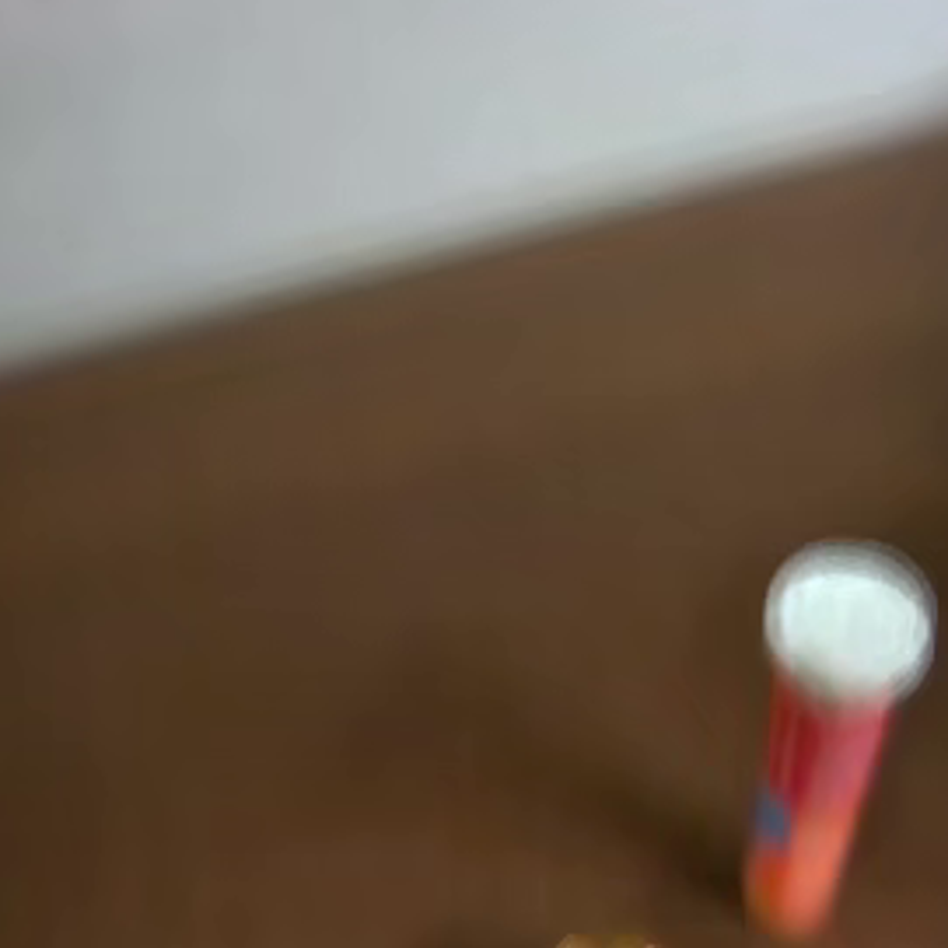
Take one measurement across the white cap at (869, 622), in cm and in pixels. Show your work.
Real size ≈ 3.7 cm
Endpoints: (764, 622), (932, 622)
Size in pixels = 932 − 764 = 168 px
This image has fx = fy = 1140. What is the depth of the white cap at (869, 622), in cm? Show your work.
Depth = focal length × real size ÷ size in pixels = 1140 × 3.7 ÷ 168 = 25.1 cm
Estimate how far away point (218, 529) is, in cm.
51.4
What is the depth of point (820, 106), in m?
0.59
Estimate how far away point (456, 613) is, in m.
0.46
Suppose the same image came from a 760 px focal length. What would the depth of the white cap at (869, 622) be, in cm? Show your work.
Depth = focal length × real size ÷ size in pixels = 760 × 3.7 ÷ 168 = 16.7 cm
